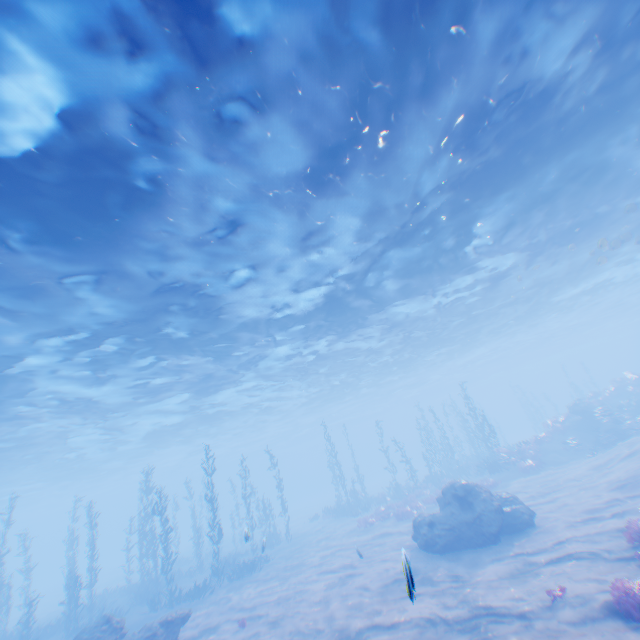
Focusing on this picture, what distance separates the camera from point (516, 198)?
14617 millimetres

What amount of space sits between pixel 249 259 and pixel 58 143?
266 inches

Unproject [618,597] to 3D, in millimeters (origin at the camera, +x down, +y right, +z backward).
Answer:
(5921, 6369, -6828)

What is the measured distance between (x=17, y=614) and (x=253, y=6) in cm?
5306

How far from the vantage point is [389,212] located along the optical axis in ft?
42.8

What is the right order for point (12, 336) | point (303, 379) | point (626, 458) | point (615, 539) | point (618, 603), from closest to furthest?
point (618, 603) → point (615, 539) → point (12, 336) → point (626, 458) → point (303, 379)

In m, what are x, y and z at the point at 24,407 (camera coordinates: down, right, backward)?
(5.41, -18.28, -19.80)

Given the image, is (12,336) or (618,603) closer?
(618,603)

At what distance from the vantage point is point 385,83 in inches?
331

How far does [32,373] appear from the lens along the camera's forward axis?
648 inches

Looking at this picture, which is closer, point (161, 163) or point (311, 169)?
point (161, 163)

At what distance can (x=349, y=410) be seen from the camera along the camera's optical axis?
60.6 m

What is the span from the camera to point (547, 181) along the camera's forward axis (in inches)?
556

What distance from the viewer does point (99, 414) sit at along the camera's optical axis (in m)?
24.6

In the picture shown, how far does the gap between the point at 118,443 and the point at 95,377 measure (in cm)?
2000

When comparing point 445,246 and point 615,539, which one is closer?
point 615,539

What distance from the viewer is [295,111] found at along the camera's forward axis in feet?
27.5

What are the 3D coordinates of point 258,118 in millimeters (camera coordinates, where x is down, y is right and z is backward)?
(-5220, -1593, -8289)

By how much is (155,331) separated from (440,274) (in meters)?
16.3

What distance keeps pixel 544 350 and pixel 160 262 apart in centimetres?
7060

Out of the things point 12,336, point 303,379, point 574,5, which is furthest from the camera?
point 303,379

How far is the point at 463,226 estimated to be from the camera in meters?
15.5

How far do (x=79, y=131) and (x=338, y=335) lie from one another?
18.6m
